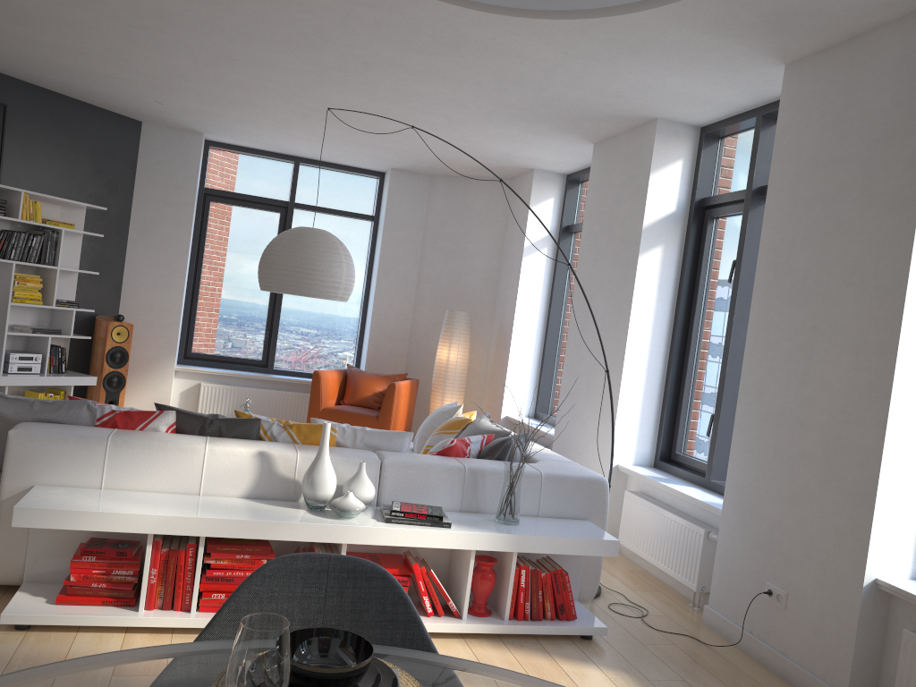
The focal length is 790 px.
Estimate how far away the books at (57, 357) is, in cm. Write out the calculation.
Edges: (58, 345), (57, 373)
Physical span ≈ 25.5 cm
Apparent span = √((58 - 57)² + (373 - 345)²) = 28 px
Depth = focal length × physical span / apparent span = 790 × 25.5 / 28 = 719.5 cm
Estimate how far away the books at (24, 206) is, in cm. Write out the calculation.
Edges: (24, 193), (24, 220)
Physical span ≈ 22.7 cm
Apparent span = 220 - 193 = 27 px
Depth = focal length × physical span / apparent span = 790 × 22.7 / 27 = 664.2 cm
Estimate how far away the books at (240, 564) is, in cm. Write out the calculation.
Edges: (204, 562), (267, 562)
Physical span ≈ 27.3 cm
Apparent span = 267 - 204 = 63 px
Depth = focal length × physical span / apparent span = 790 × 27.3 / 63 = 342.3 cm
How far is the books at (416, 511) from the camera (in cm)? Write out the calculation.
Edges: (390, 509), (444, 515)
Physical span ≈ 24.7 cm
Apparent span = √((444 - 390)² + (515 - 509)²) = 54 px
Depth = focal length × physical span / apparent span = 790 × 24.7 / 54 = 361.4 cm
